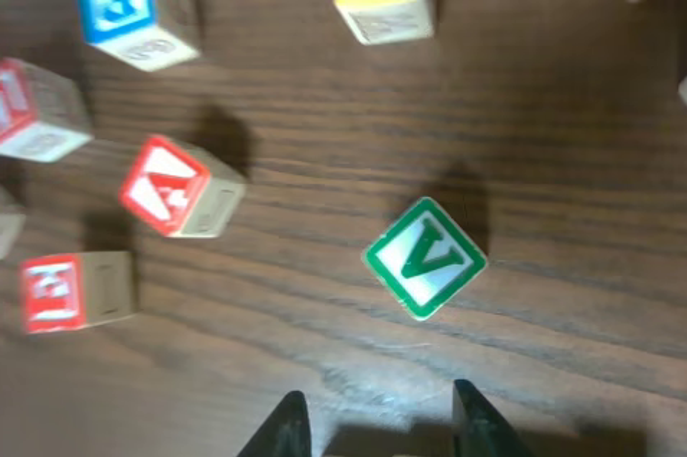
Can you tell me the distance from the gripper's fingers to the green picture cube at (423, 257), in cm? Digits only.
6.7
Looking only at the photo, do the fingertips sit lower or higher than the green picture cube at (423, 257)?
lower
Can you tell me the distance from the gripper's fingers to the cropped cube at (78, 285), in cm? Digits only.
14.6
